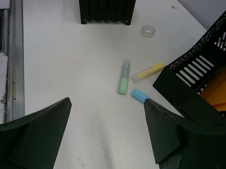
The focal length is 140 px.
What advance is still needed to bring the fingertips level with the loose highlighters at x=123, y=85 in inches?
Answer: 6.2 in
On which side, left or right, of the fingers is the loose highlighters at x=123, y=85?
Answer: right
